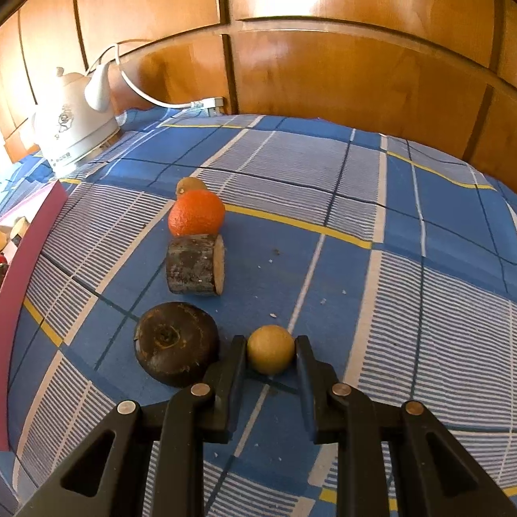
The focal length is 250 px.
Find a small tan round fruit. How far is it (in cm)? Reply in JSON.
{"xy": [270, 349], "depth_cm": 10.7}
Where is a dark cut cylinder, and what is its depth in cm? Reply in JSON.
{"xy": [195, 270], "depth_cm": 12.0}
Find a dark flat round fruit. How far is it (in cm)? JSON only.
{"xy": [176, 344], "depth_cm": 10.4}
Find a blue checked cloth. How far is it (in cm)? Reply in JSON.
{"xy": [414, 239], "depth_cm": 16.4}
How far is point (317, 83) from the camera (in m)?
0.263
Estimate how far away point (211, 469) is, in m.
0.088
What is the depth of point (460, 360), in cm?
11.1
